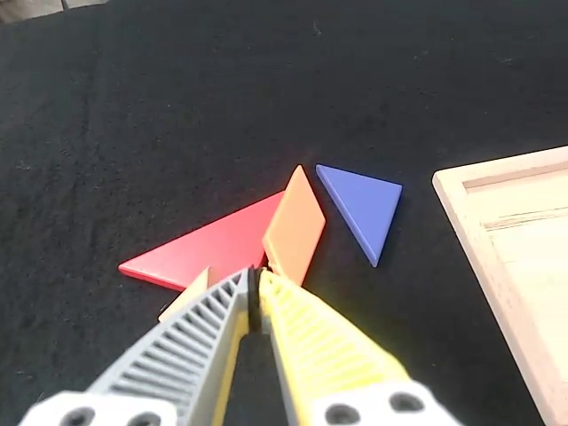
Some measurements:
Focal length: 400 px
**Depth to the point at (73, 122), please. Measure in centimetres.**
26.3 cm.

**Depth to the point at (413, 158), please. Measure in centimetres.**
22.2 cm.

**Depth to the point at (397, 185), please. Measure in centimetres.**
21.1 cm.

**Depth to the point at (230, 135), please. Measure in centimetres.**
24.4 cm.

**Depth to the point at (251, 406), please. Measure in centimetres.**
16.3 cm.

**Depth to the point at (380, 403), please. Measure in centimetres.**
7.4 cm.

